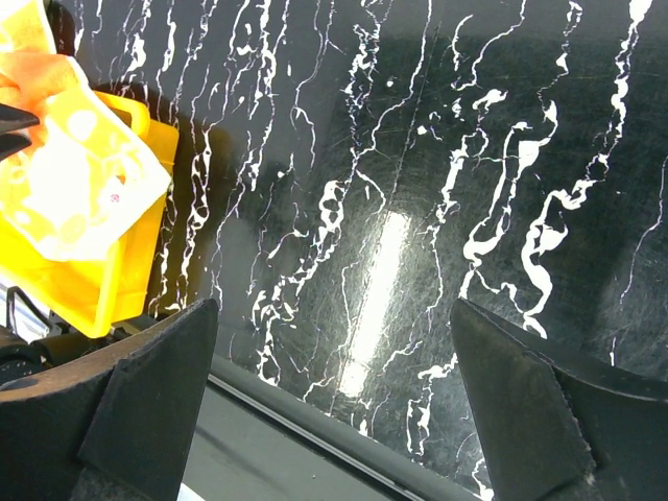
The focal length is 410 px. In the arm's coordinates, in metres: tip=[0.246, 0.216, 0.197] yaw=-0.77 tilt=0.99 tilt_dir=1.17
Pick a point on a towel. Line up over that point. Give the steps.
Towel: at (87, 180)
Going straight down, the gripper lands at: (453, 283)
Gap right in the picture ≈ -0.365 m
Gap up in the picture ≈ 0.106 m
Picture right, in the arm's axes = (cos(yaw), sin(yaw)) = (cos(-0.77), sin(-0.77)) = (0.718, -0.696)
Picture up, in the arm's axes = (-sin(yaw), cos(yaw)) = (0.696, 0.718)
Move = gap right × picture right + gap up × picture up = -0.365 × (0.718, -0.696) + 0.106 × (0.696, 0.718) = (-0.188, 0.330) m
New position = tip + move = (0.246, 0.216) + (-0.188, 0.330) = (0.058, 0.546) m
Distance to move = √((-0.188)² + 0.330²) = 0.380 m
Lined up to begin with (within 0.02 m)? 0.380 ≥ 0.02, so no
